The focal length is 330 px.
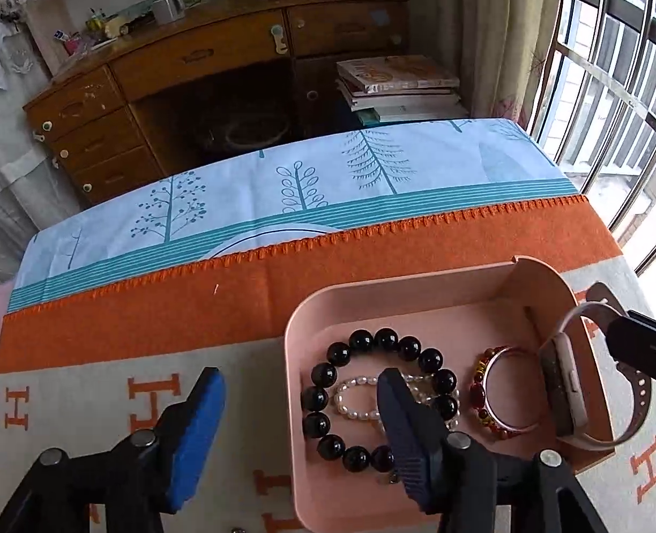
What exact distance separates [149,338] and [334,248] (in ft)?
0.514

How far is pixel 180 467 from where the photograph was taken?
63 mm

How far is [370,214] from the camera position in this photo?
270 millimetres

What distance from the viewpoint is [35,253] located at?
290 mm

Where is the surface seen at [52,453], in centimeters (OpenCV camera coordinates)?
(-7.0, 4.7, 5.2)

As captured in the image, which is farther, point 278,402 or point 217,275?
point 217,275

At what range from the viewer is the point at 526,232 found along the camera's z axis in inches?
9.78

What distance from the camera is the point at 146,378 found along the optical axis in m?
0.199

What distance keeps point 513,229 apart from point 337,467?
23.0cm

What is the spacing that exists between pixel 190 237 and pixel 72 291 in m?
0.137

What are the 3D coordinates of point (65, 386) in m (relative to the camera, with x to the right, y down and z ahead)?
(-0.216, 0.096, 0.195)

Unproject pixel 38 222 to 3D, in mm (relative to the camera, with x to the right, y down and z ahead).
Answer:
(-1009, -183, 822)

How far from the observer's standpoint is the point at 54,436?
0.556ft

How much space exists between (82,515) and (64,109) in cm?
109.5

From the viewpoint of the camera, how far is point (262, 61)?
2.524ft

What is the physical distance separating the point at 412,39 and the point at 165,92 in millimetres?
803

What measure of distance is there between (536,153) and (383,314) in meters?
0.289

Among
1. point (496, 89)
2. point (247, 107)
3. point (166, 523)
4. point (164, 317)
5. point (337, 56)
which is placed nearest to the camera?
point (166, 523)

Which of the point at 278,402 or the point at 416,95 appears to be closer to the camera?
the point at 278,402

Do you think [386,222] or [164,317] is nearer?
[164,317]

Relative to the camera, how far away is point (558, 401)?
0.153 meters

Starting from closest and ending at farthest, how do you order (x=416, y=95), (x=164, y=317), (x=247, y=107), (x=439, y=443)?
(x=439, y=443)
(x=164, y=317)
(x=416, y=95)
(x=247, y=107)

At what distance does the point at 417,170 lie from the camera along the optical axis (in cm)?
29.9
